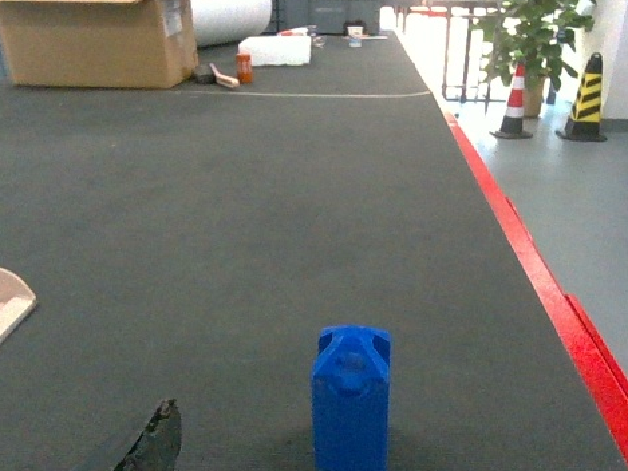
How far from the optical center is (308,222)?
2.293 ft

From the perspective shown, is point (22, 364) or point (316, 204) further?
point (316, 204)

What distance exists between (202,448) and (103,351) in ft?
0.500

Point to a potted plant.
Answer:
(534, 10)

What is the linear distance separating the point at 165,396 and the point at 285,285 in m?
0.185

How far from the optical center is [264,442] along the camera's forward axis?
1.167ft

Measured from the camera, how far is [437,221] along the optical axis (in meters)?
0.695

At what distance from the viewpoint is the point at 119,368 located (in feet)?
1.421

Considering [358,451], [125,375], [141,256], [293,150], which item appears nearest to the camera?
[358,451]

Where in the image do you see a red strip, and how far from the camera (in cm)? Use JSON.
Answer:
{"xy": [581, 344], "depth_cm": 43.5}

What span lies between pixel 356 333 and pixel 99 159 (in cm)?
77.4

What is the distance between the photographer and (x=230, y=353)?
44.8 centimetres

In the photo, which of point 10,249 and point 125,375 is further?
point 10,249

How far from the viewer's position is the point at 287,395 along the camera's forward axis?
0.399m

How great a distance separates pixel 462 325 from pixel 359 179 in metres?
0.405

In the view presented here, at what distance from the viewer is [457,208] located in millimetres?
741

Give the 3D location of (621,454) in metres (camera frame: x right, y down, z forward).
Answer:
(0.194, 0.138, 0.321)

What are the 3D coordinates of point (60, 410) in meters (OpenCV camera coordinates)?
(-0.180, 0.125, 0.392)

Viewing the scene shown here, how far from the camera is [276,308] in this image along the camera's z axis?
0.512m
